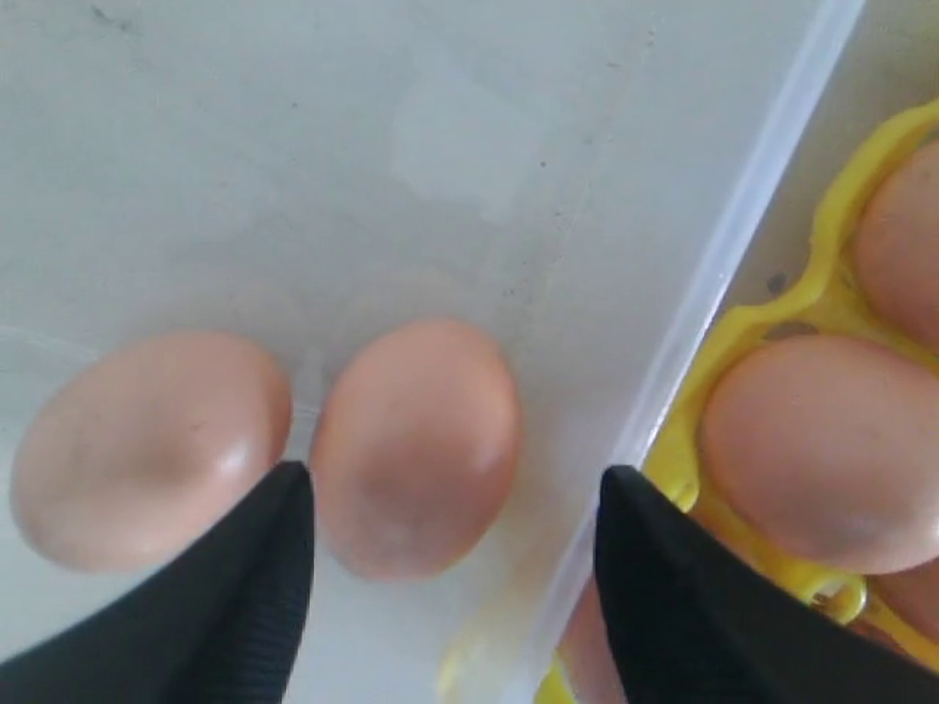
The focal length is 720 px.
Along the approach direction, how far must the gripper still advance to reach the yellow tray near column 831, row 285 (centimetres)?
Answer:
3 cm
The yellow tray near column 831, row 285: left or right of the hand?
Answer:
Right
